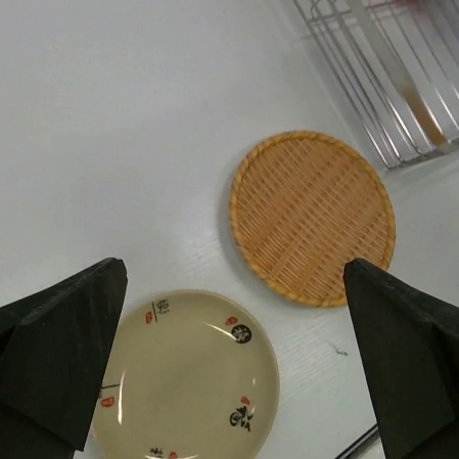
Horizontal position check: is the wicker plate at 312,211 right or left of the cream spotted plate at 189,392 in the image? Format: JSON
Answer:
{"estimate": "right"}
Judging by the image, which way, down or up, should the cream spotted plate at 189,392 go to reach the wicker plate at 312,211? Format: JSON
Answer:
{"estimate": "up"}
